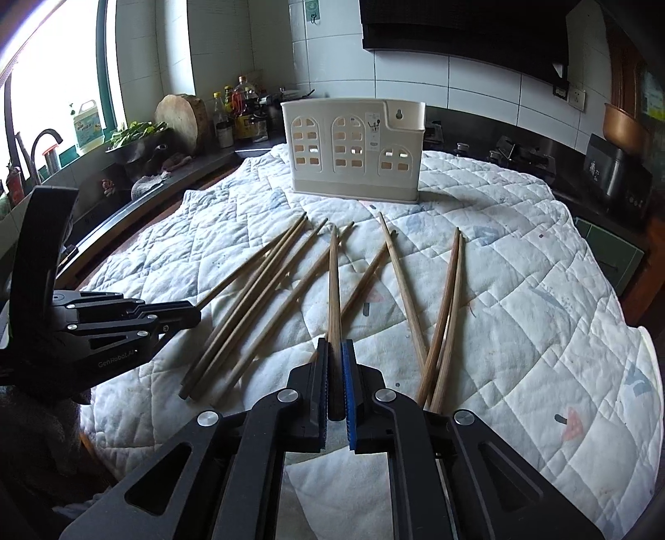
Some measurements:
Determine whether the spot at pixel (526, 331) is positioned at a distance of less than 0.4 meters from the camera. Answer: yep
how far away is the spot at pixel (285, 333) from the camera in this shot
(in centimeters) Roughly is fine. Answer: 19 centimeters
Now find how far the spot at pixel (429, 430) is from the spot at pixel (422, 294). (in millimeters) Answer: 160 millimeters
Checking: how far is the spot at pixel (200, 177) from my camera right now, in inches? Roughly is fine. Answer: 28 inches
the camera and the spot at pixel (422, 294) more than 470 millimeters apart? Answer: nope
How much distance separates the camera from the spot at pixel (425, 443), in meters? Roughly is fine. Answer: 0.05 meters
